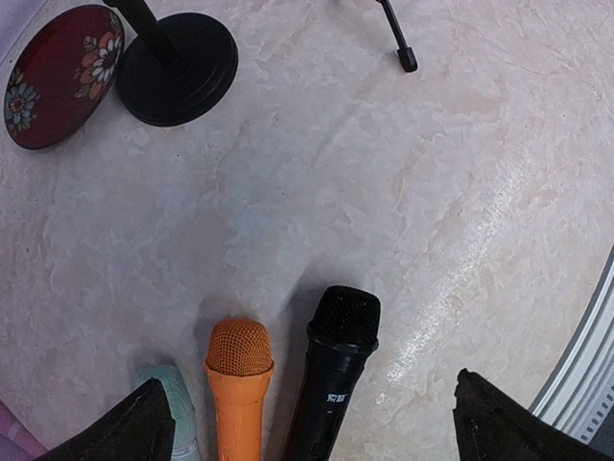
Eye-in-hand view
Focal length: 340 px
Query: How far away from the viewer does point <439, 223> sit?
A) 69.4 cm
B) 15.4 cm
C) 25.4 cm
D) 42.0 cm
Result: C) 25.4 cm
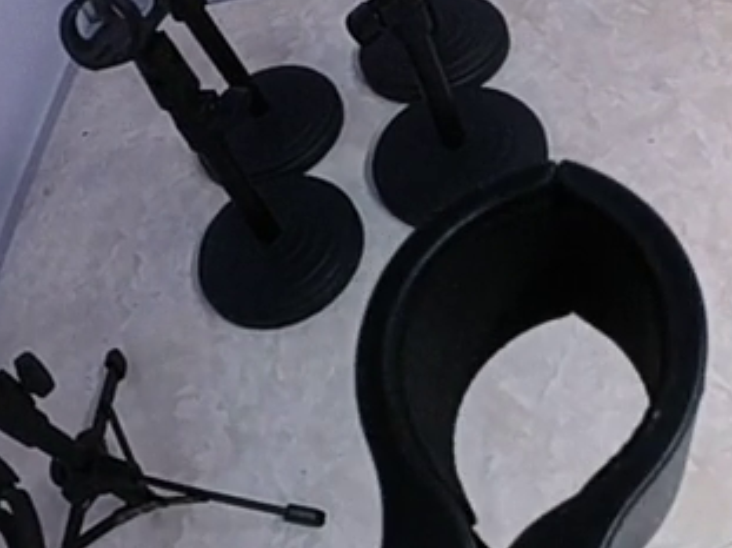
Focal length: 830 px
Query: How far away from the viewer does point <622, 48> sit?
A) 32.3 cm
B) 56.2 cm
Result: B) 56.2 cm
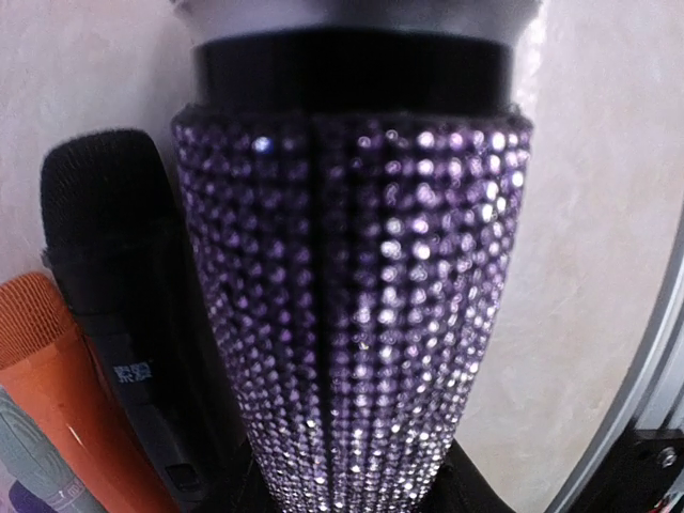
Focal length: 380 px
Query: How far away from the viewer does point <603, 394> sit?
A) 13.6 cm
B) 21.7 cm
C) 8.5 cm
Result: A) 13.6 cm
